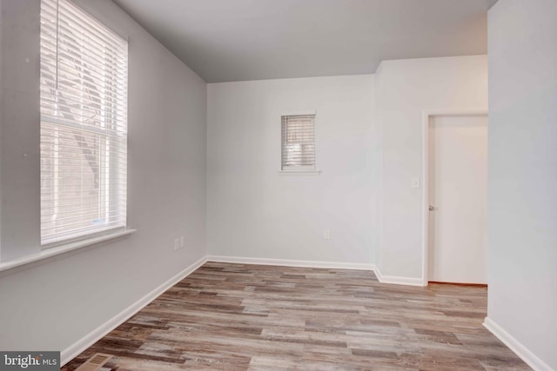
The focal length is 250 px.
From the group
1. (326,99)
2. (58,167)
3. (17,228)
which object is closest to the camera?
(17,228)

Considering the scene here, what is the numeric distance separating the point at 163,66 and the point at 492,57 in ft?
10.1

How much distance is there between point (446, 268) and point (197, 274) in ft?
10.0

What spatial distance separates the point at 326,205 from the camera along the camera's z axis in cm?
350

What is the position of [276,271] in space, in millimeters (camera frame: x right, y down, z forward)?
(-29, 1154, 3332)

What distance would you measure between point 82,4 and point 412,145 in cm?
326

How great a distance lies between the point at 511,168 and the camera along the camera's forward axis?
1851 millimetres

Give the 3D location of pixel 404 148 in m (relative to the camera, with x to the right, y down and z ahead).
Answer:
(1.49, -0.44, 2.95)

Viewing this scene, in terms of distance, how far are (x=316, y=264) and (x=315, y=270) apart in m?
0.14

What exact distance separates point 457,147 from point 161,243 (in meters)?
3.52

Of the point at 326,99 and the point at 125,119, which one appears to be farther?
the point at 326,99

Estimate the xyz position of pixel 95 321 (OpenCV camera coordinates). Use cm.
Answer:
(-137, 101, 186)

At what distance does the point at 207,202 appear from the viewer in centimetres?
376

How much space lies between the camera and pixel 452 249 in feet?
9.68

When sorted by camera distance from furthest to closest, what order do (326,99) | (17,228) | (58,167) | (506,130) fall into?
(326,99), (506,130), (58,167), (17,228)

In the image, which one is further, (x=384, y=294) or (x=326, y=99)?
(x=326, y=99)

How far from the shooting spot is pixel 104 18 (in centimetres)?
190

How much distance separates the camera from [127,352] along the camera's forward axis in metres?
1.74

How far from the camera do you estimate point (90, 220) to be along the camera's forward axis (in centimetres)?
185

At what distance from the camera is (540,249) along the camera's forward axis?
160cm

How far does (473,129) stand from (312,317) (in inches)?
109

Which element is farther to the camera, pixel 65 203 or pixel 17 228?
pixel 65 203

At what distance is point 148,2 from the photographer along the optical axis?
200 centimetres
